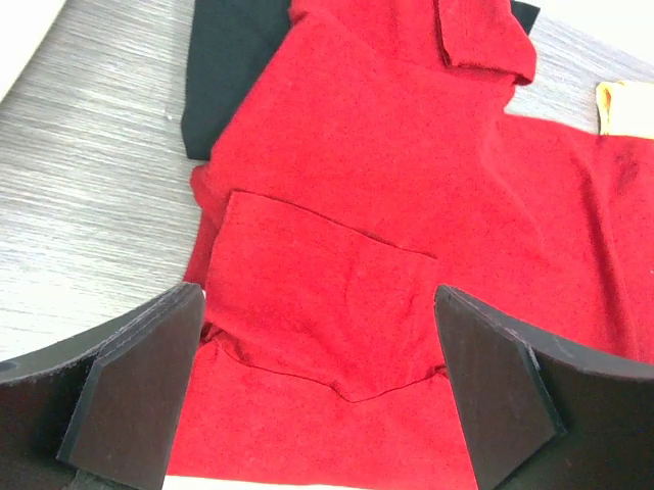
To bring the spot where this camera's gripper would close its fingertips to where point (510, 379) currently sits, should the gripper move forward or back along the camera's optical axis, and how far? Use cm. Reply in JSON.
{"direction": "back", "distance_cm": 5.7}

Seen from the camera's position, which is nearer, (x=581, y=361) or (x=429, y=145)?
(x=581, y=361)

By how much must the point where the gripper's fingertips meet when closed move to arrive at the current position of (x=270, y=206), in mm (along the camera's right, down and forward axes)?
(-39, -48, 142)

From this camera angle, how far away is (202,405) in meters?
0.290

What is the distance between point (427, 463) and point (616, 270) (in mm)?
277

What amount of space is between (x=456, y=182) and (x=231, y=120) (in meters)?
0.175

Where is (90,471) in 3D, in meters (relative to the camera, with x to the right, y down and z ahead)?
(-0.047, 0.044, 0.078)

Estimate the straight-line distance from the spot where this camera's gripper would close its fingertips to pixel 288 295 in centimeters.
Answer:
16.1

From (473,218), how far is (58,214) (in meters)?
0.320

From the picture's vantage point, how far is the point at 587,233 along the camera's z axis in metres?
0.412

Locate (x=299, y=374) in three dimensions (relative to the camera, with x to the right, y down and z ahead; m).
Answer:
(-0.022, 0.099, 0.314)

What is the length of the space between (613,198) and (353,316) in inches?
12.43

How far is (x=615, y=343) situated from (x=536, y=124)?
24.3cm

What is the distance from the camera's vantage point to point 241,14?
27.7 cm

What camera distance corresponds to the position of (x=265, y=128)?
0.871ft

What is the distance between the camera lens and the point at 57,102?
0.923 feet

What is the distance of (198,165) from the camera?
29.8cm

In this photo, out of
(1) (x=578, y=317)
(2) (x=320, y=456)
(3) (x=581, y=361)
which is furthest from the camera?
(1) (x=578, y=317)

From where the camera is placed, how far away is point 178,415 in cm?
12.6

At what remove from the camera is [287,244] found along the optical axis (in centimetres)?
30.6

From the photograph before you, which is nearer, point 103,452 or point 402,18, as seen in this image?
point 103,452

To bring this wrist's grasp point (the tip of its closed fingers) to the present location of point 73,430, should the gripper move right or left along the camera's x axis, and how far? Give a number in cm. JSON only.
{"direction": "left", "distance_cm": 4.3}

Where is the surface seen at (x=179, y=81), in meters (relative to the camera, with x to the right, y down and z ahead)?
(-0.114, -0.128, 0.307)

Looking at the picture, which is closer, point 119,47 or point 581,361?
point 581,361

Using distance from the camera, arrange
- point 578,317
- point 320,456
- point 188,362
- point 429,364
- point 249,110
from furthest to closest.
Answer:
point 578,317
point 429,364
point 320,456
point 249,110
point 188,362

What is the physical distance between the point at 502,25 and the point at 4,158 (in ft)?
1.189

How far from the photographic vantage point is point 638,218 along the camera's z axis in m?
0.425
